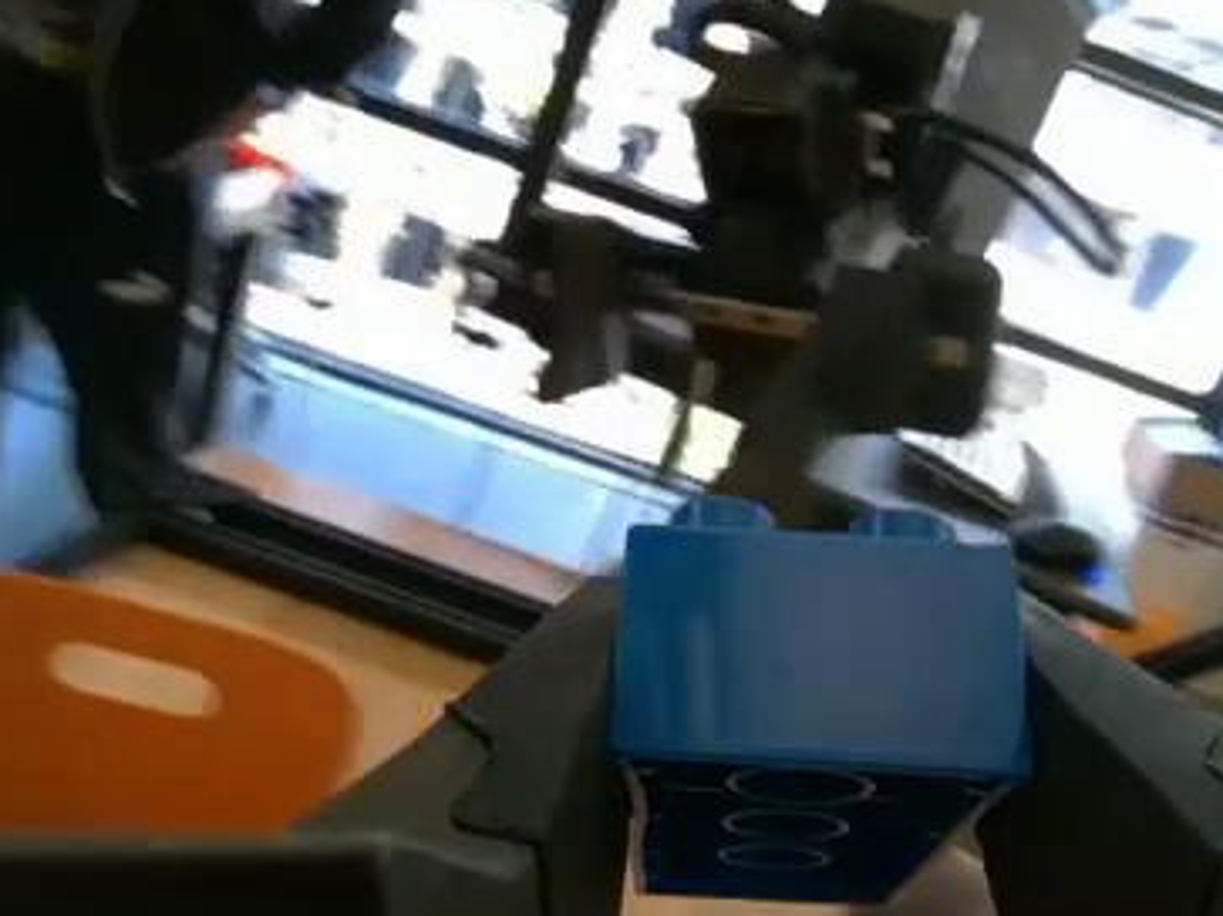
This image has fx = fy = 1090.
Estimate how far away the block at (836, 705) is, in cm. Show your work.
True size ~ 3.1 cm
Endpoints: (609, 692), (1026, 716)
Size in the image = sqrt((1026 - 609)**2 + (716 - 692)**2) = 418 px
Distance from the camera = focal length * true size / size in the image = 1090 * 3.1 / 418 = 8.1 cm
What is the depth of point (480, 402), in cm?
329.2
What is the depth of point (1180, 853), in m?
0.061
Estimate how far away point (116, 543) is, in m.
0.642
